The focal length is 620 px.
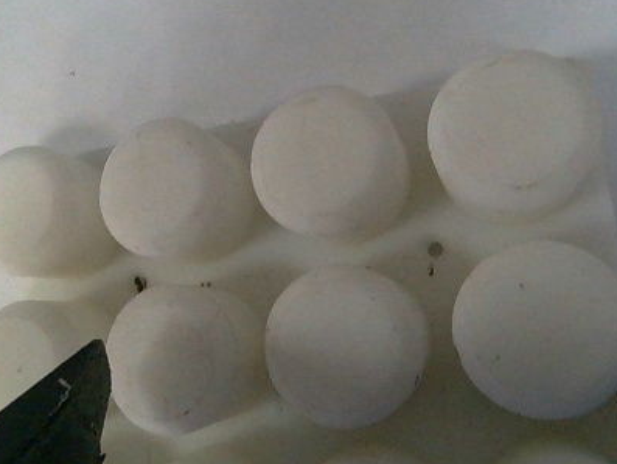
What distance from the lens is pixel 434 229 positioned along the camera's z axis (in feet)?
0.384

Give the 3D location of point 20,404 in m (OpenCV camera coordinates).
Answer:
(-0.038, 0.023, 0.082)

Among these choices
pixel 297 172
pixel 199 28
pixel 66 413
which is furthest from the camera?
pixel 199 28

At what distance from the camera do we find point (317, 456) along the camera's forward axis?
0.119 metres

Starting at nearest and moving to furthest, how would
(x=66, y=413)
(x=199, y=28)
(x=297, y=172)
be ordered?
(x=66, y=413) < (x=297, y=172) < (x=199, y=28)

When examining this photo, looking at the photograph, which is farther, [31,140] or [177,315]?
[31,140]

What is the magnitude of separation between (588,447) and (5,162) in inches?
4.84

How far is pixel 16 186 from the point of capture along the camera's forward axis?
0.421 ft

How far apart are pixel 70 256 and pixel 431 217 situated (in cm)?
7.5

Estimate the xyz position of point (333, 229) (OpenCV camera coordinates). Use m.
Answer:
(0.004, 0.000, 0.106)

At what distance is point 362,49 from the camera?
0.135 metres

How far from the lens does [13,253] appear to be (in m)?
0.128

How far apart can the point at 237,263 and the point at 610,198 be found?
2.81 inches

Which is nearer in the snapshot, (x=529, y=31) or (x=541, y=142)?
(x=541, y=142)

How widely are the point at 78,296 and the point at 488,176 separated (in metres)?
0.095

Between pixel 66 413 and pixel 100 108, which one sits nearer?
pixel 66 413

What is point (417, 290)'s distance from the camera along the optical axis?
11.7cm

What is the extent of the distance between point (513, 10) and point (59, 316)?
4.43 inches

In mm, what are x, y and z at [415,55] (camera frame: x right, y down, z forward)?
(23, -38, 131)

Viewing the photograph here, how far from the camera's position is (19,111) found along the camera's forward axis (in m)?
0.163

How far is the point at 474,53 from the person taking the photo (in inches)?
5.00

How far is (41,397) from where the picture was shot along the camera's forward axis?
83 mm

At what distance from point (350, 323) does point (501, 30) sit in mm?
69
